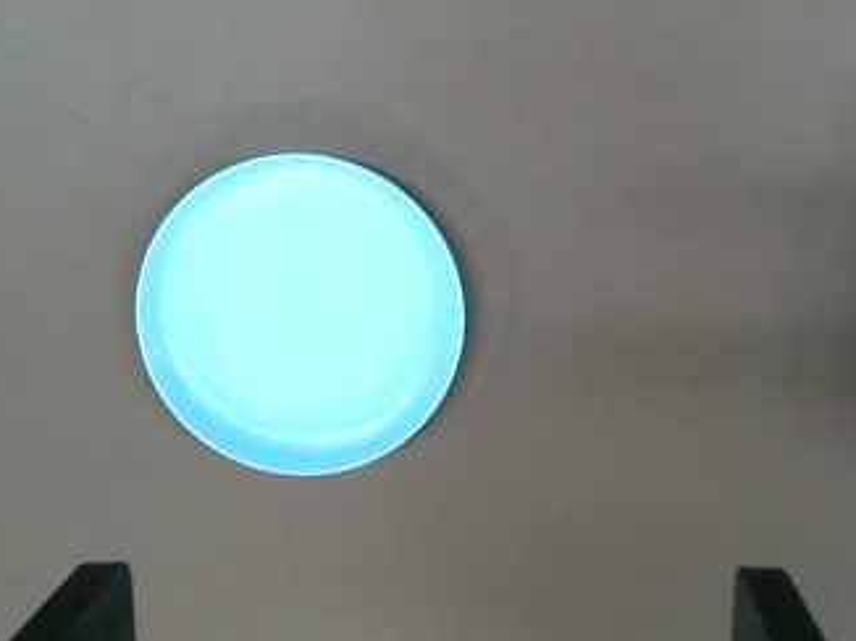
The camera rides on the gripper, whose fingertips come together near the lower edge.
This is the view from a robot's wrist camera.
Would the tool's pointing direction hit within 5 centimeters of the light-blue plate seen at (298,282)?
No
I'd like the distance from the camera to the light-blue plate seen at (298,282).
~58.8 centimeters
